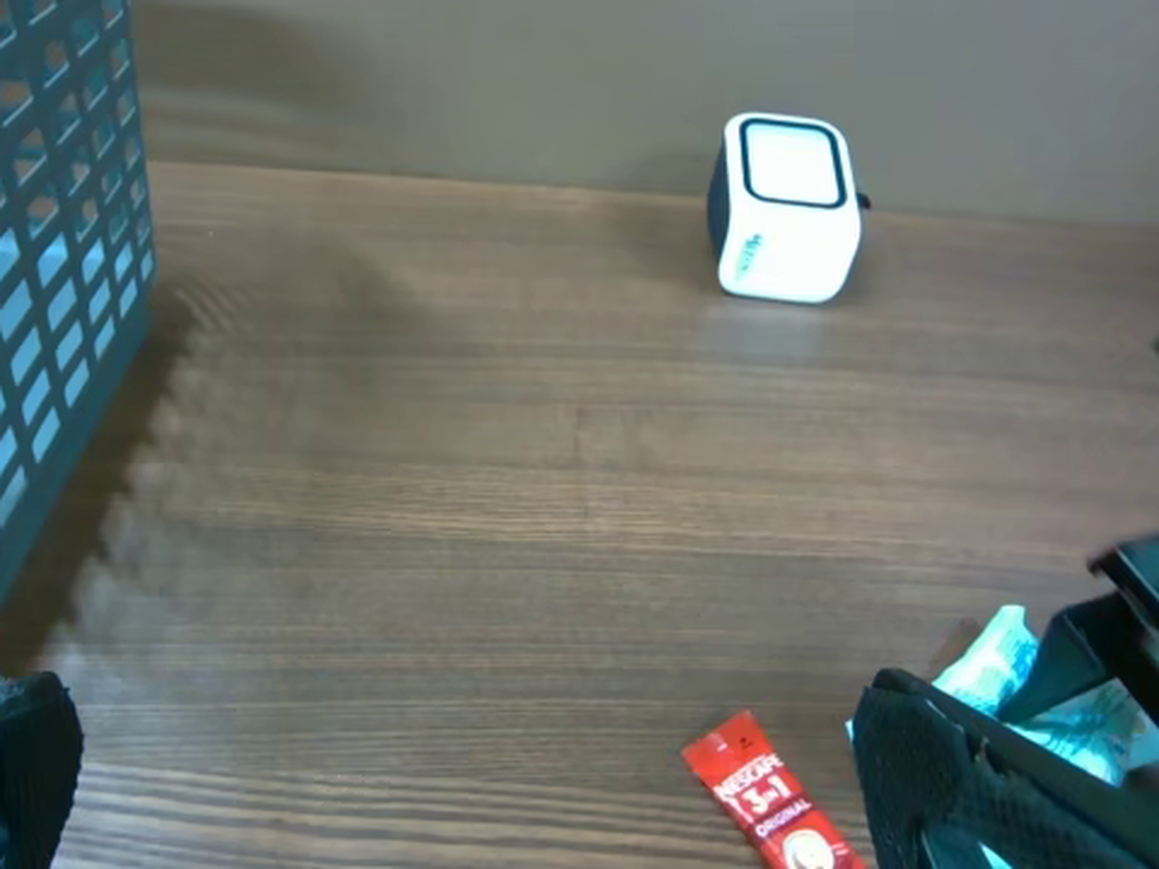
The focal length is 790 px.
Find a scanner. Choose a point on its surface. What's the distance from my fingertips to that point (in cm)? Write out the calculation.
Where the fingertips would meet: pixel (462, 713), depth ≈ 9.5 cm
Scanner: pixel (788, 206), depth ≈ 52.4 cm
Ahead = object depth - fingertip depth = 52.4 - 9.5 = 42.9 cm
Right of the fingertips ≈ 21.5 cm
Down from the fingertips ≈ -18.9 cm
Distance = √(ahead² + right² + down²) = √(42.9² + 21.5² + (-18.9)²) = 51.6 cm
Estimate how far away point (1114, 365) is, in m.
0.531
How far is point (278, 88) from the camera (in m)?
0.616
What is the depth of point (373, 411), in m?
0.448
